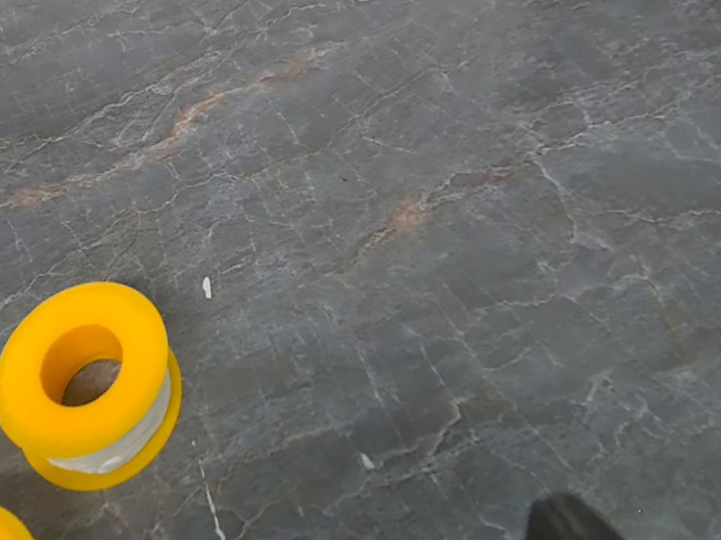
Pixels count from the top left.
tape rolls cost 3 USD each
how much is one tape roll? 3 USD
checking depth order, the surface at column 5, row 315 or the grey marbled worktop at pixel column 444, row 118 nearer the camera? The surface at column 5, row 315.
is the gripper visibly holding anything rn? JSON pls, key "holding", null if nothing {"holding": null}
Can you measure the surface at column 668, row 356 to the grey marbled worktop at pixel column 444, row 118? 12.3 cm.
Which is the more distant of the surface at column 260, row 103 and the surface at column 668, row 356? The surface at column 260, row 103.
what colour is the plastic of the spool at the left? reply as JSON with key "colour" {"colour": "yellow"}
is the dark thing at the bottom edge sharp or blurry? blurry
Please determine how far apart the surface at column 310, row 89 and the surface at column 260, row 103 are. 2.6 cm.
